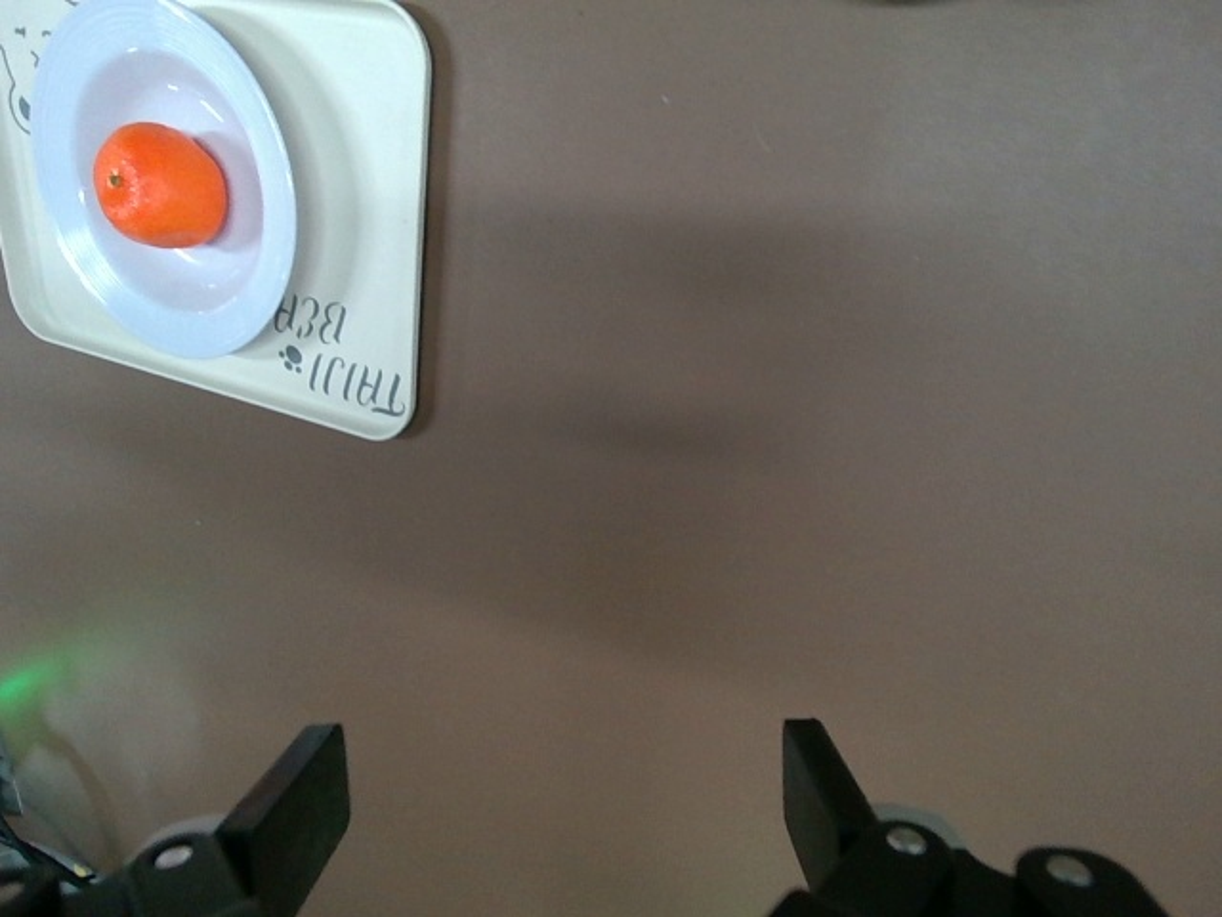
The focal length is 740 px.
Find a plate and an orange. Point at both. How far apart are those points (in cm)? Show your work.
Plate: pixel (239, 287), depth ≈ 51.3 cm
Orange: pixel (163, 186), depth ≈ 45.1 cm
Gap in the image plane ≈ 5.1 cm
Depth gap = 51.3 - 45.1 = 6.2 cm
Straight-line distance = sqrt(gap in the image plane^2 + depth gap^2) = sqrt(5.1^2 + 6.2^2) = 8.0 cm
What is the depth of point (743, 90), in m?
0.364
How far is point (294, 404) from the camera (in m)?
0.531
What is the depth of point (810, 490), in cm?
41.7
